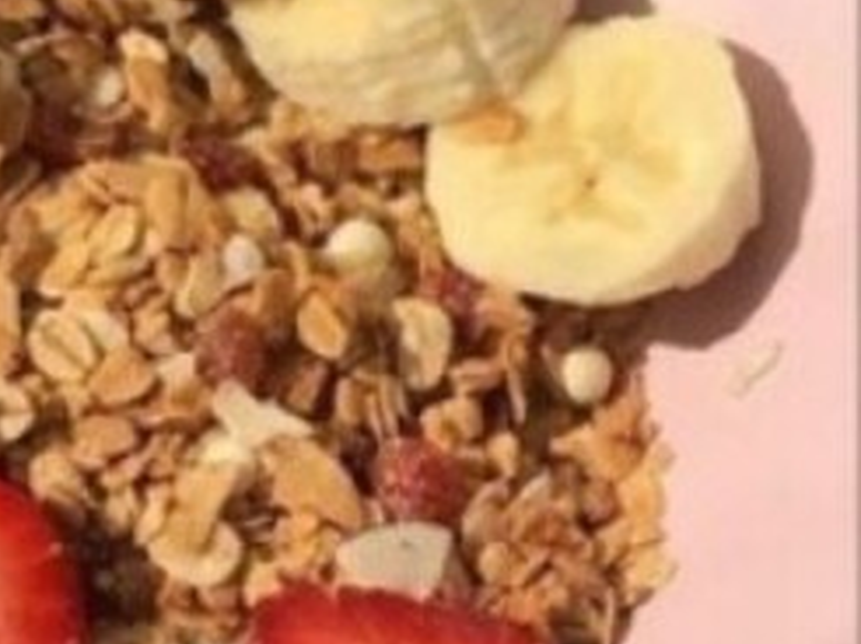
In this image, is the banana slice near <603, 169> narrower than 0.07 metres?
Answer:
yes
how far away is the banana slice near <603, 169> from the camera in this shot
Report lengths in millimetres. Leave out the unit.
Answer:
591
